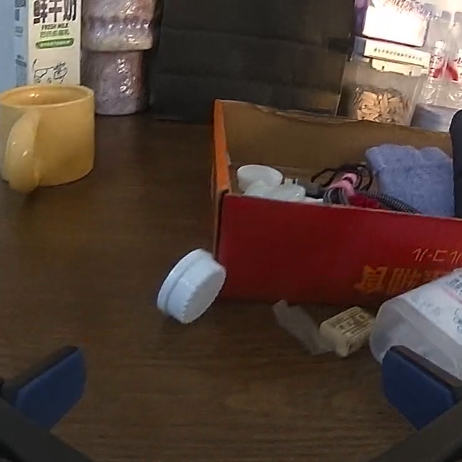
i wonder if the white jar is wider than 3.7 in
True or false?
Answer: False.
What's the distance from my viewpoint to the white jar? Measure in inches.
Answer: 9.4
Measure the straight-line distance from the red cardboard box at x=411, y=250 to the yellow mug at x=45, y=135. Measure in inches.
Answer: 11.9
What's the 3D distance the purple cloth at x=411, y=175 to the white jar at x=189, y=284? Measure in inches.
Answer: 8.7
